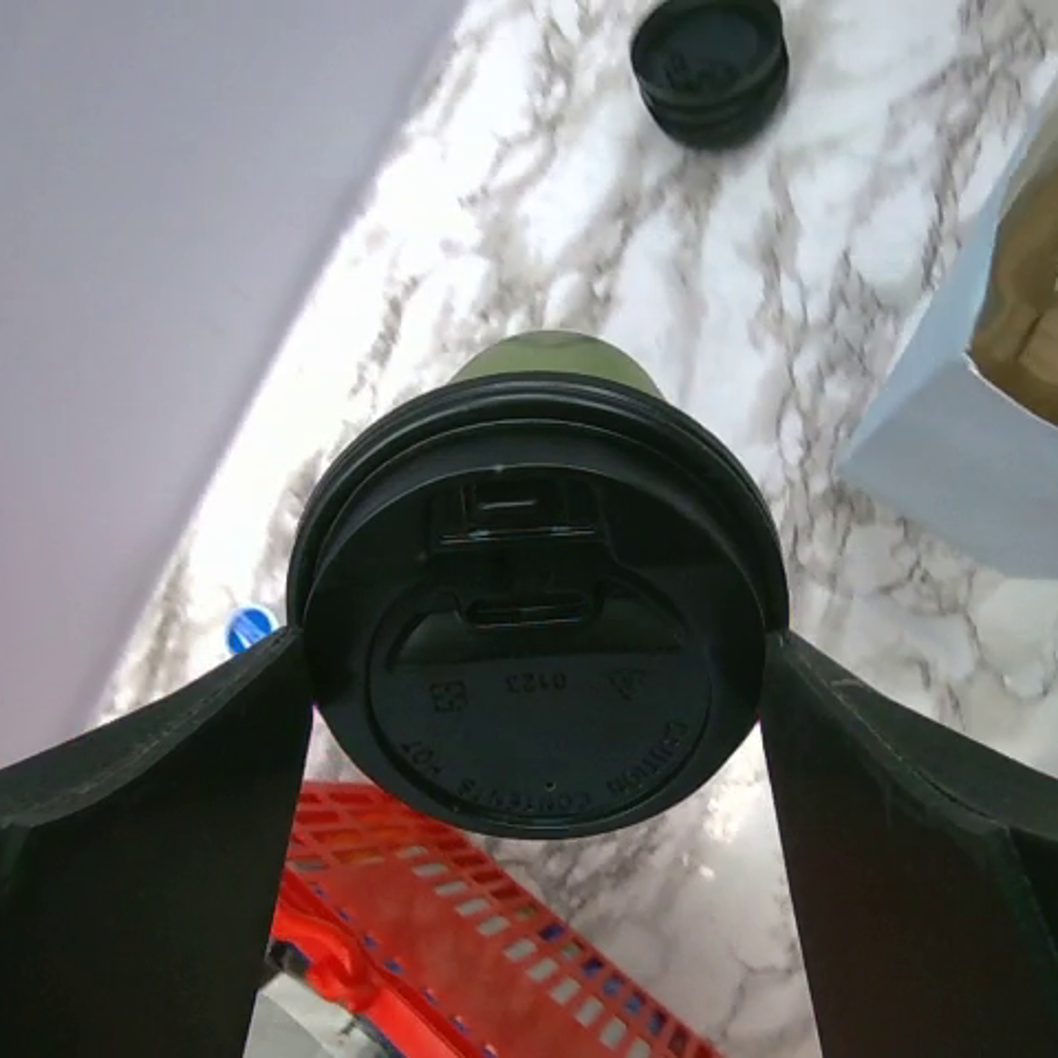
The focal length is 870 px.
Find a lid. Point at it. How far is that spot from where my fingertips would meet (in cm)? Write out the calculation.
Where the fingertips would meet: at (537, 648), depth ~ 14.9 cm
Lid: at (536, 571), depth ~ 13.5 cm
Forward = object depth - fingertip depth = 13.5 - 14.9 = -1.4 cm
Right of the fingertips ~ 0.0 cm
Down from the fingertips ~ -1.4 cm
Total distance = sqrt(forward**2 + right**2 + down**2) = sqrt((-1.4)**2 + 0.0**2 + (-1.4)**2) = 2.0 cm
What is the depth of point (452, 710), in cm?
14.5
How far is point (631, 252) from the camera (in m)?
0.574
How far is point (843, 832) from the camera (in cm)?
10.0
